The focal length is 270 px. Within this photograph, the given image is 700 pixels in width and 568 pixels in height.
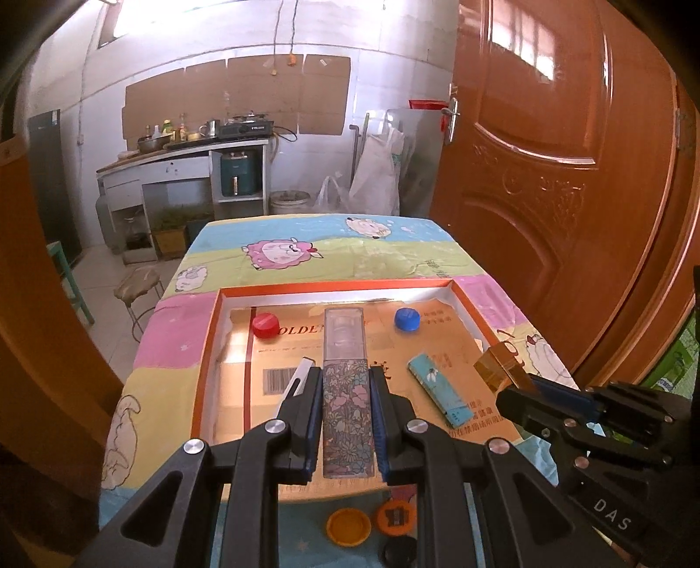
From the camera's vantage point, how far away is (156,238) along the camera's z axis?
4.696ft

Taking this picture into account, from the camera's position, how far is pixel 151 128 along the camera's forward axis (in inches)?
50.19

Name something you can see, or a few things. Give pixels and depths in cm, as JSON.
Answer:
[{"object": "floral box", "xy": [348, 411], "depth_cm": 10.5}]

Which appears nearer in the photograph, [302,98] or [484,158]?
[484,158]

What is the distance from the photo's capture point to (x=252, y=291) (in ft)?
0.98

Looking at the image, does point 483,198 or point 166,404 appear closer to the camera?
point 166,404

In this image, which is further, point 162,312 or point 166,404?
point 162,312

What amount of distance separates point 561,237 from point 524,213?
5.39 inches

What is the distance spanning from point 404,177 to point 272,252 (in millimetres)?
1333

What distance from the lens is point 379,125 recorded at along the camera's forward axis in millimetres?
1702

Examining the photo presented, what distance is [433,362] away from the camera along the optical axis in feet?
0.82

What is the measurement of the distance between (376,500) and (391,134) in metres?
1.44

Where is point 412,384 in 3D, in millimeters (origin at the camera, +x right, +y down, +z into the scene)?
(62, 75, 244)

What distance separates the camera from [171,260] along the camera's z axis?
5.050 feet

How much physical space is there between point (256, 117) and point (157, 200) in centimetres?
86.9

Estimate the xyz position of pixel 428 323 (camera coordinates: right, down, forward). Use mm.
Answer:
(98, 21, 313)

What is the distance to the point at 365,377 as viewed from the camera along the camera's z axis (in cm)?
11.2

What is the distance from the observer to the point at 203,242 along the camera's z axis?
444 millimetres
